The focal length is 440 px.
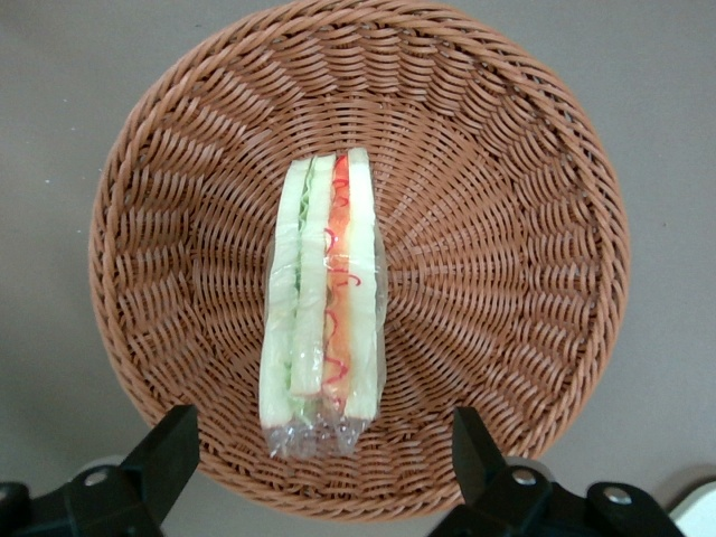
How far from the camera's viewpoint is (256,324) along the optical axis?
0.28 metres

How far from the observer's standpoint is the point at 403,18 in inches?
8.20

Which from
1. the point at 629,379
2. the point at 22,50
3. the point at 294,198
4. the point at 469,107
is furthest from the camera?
the point at 629,379

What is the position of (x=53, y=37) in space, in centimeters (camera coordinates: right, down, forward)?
(-18.8, -14.5, 26.4)

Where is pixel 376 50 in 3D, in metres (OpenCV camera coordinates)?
(0.008, -0.118, 0.228)

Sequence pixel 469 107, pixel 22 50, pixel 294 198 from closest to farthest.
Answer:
pixel 294 198
pixel 469 107
pixel 22 50

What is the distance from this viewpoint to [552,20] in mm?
260

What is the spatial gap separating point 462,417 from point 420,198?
16.2cm

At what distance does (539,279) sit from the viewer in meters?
0.27

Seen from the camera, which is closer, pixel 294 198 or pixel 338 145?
pixel 294 198

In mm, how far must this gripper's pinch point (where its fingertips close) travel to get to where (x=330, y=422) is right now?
11

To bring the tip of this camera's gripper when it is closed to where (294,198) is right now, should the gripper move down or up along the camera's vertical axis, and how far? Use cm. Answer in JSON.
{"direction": "up", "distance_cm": 9.0}

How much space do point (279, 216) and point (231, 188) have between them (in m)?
0.07

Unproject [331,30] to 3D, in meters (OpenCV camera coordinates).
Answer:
(-0.015, -0.122, 0.216)

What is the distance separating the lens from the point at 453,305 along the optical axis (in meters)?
0.28

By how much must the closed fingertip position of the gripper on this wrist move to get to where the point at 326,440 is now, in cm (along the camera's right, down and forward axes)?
(-0.2, 1.4, 1.0)

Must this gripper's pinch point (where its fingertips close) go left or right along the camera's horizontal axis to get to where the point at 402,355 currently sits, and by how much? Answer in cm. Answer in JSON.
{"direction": "right", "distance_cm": 3.9}

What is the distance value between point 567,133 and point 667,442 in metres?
0.24

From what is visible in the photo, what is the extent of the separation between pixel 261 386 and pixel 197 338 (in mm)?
130

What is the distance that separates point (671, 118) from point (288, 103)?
0.24 m

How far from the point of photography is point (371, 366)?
179 millimetres

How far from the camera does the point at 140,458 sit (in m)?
0.11

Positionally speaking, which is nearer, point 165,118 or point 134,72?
point 165,118

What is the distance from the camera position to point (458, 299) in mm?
275

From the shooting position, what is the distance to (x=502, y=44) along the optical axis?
8.25 inches

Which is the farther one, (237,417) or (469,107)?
(237,417)

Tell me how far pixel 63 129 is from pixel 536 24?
0.30m
